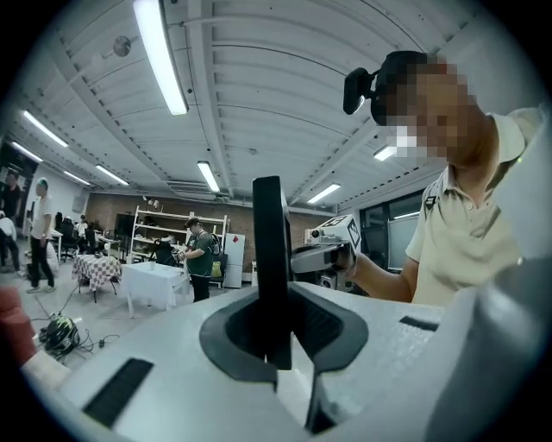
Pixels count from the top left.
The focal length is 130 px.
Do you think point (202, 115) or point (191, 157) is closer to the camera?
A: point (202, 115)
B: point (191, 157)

A

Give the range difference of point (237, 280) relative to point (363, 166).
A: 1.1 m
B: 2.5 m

A

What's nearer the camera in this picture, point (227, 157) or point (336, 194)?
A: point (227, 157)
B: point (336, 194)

A

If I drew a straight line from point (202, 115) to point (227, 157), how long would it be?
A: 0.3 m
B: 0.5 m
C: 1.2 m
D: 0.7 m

C

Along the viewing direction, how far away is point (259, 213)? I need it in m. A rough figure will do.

0.1 m.

